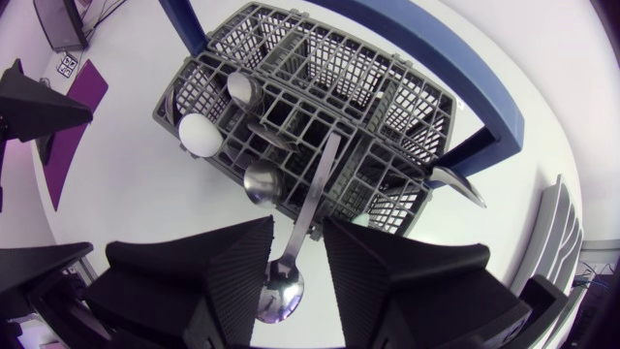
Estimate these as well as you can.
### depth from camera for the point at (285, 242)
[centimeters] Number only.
24.6

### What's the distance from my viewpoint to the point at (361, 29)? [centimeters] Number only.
30.0

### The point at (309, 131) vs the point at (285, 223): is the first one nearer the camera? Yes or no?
Yes

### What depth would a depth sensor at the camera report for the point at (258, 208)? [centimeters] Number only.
25.4

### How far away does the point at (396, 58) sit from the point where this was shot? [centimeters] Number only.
15.3

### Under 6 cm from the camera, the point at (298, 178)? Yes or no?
No

